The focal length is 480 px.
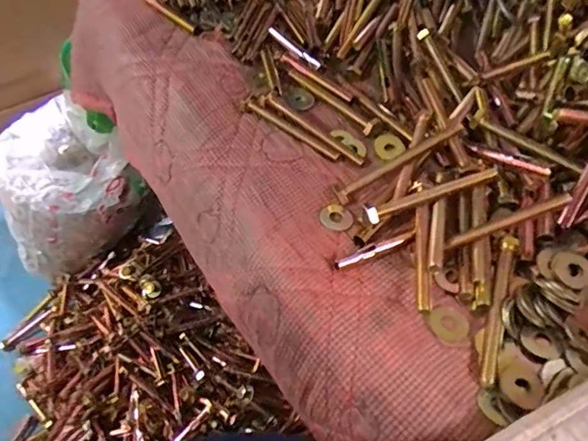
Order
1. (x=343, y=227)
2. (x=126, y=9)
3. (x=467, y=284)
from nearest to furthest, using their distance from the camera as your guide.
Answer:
(x=467, y=284)
(x=343, y=227)
(x=126, y=9)

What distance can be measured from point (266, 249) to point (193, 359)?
42.4 centimetres

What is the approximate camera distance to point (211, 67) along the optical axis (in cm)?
45.3

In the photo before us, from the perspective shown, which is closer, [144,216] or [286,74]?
[286,74]

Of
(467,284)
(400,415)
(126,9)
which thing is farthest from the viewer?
(126,9)

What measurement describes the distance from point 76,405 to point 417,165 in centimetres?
59.5

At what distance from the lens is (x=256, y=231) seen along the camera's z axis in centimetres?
35.4

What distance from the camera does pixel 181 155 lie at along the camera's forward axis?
0.421 m

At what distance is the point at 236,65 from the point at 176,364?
44.0 centimetres

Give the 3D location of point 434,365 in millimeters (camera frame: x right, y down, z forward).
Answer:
(83, 86, 282)

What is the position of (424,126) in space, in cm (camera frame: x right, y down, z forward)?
(10.6, -7.6, 38.5)

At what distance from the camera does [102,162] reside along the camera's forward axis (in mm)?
773

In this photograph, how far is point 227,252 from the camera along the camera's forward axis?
1.224ft

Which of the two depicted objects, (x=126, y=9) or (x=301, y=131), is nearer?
(x=301, y=131)

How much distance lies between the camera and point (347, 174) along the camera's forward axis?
0.379 meters

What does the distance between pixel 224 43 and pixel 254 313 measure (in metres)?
0.277

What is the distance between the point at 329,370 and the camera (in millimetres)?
292

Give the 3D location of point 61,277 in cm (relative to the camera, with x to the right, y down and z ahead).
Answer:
(-40.5, 9.9, 82.8)

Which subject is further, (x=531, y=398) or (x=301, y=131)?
(x=301, y=131)

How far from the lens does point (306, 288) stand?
1.038ft

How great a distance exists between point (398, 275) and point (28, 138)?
774 millimetres

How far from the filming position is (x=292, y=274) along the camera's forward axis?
0.325 meters

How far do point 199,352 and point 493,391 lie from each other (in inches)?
19.98
